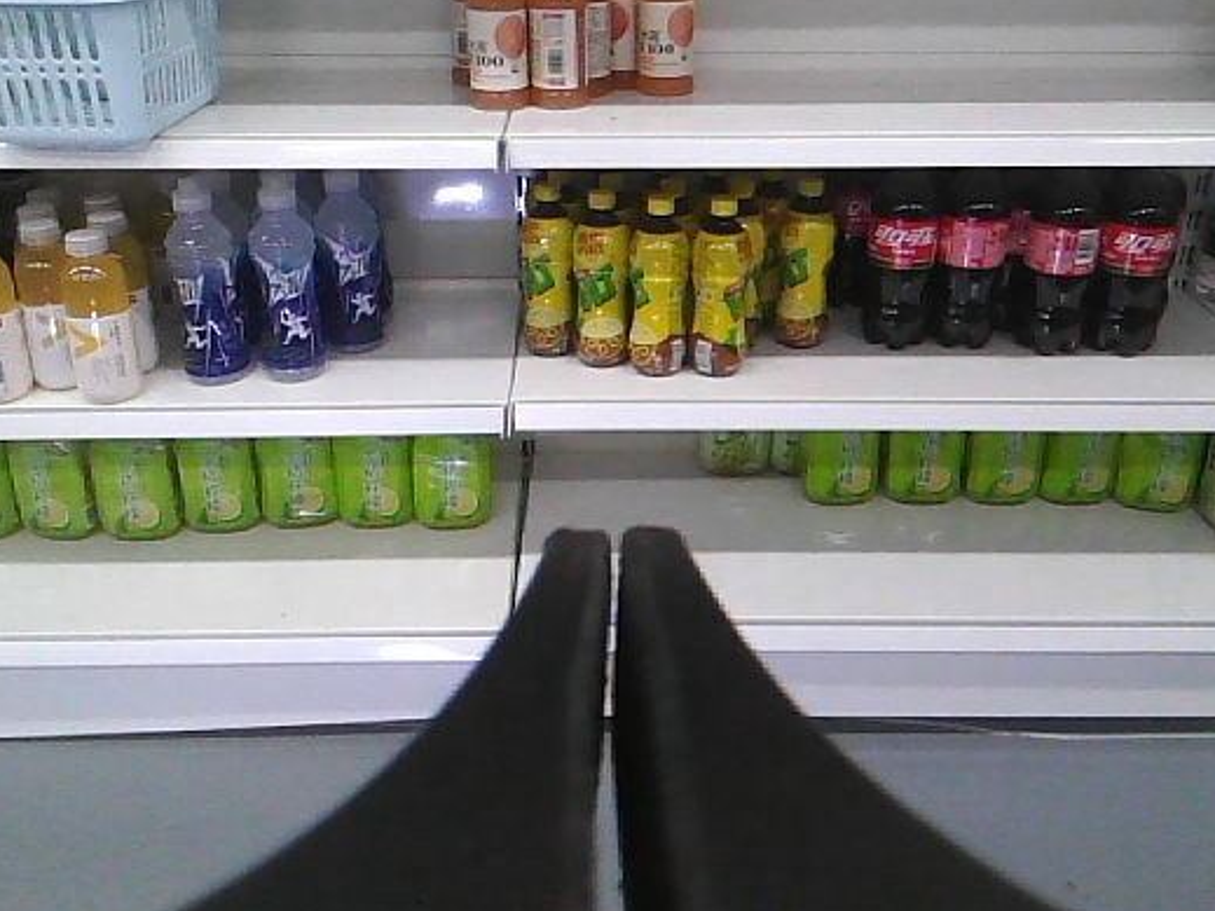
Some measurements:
In real life, the yellow bottles @ 666,279 are about 0.21 m long.
The coke @ 1059,251 and the yellow bottles @ 666,279 sit about 0.45 m from each other.
The depth at the yellow bottles @ 666,279 is 1.27 m.
Measured from the camera, the coke @ 1059,251 is 1.32 m away.
A gripper closing on the yellow bottles @ 666,279 needs an opening of about 0.06 m.
